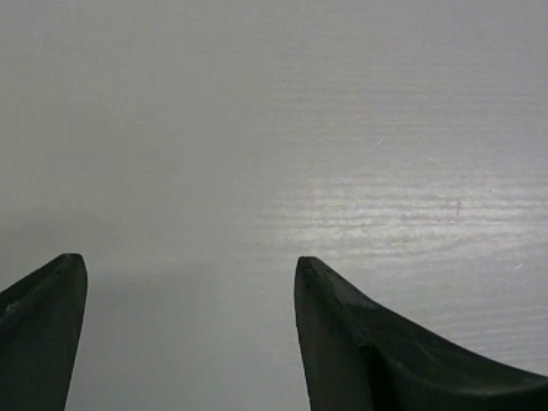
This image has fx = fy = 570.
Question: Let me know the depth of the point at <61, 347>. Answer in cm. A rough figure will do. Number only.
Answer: 13

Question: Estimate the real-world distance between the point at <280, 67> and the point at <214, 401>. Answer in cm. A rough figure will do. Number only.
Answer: 15

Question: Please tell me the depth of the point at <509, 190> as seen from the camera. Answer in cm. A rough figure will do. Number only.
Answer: 27

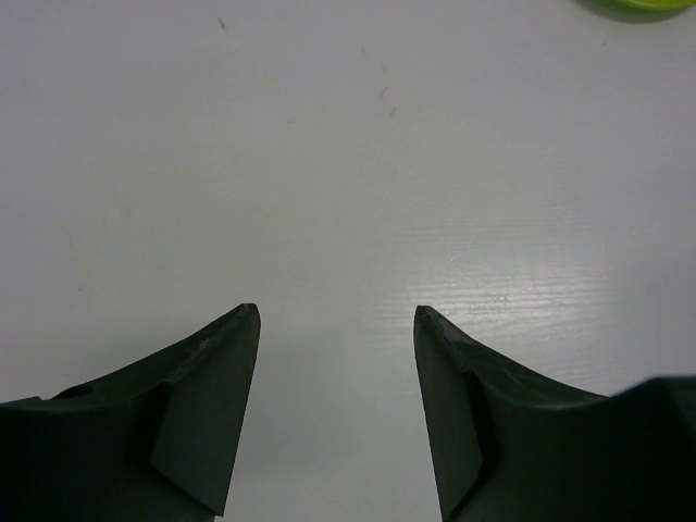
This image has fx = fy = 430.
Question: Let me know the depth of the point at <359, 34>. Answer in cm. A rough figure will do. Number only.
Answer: 32

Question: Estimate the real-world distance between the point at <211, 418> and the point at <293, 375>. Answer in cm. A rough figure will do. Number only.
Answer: 17

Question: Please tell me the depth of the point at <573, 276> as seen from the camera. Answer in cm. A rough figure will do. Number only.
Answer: 29

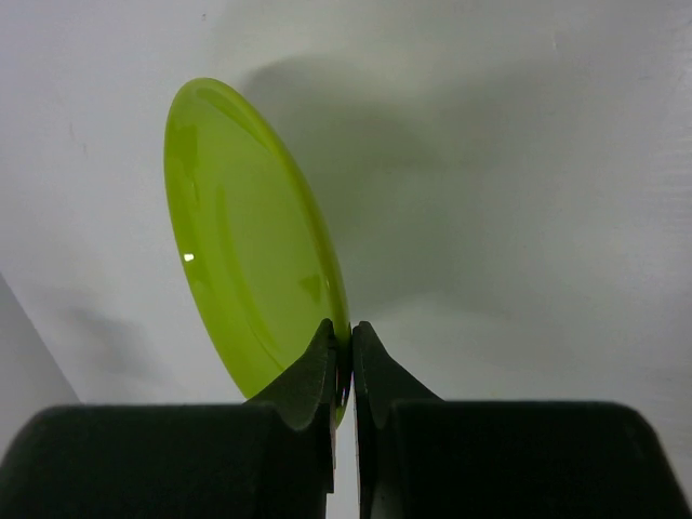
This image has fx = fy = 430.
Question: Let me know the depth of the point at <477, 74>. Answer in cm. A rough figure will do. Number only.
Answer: 16

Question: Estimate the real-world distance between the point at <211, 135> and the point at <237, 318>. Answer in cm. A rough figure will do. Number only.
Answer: 9

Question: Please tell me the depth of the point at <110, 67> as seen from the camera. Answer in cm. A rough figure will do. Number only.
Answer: 27

